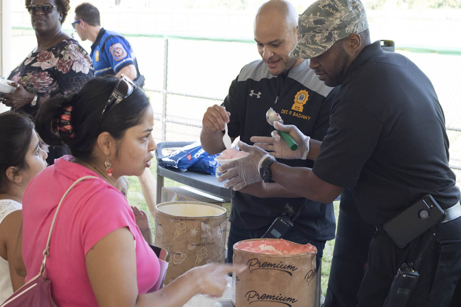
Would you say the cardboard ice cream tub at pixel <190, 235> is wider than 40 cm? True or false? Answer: false
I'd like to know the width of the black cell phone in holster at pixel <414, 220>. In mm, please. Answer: about 86 mm
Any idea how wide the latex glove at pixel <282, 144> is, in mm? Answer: about 112 mm
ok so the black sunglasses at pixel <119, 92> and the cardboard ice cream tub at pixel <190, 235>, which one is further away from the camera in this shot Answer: the cardboard ice cream tub
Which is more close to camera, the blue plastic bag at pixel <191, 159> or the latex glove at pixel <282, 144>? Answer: the latex glove
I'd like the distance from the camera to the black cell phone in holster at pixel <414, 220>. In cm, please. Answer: about 204.9 cm
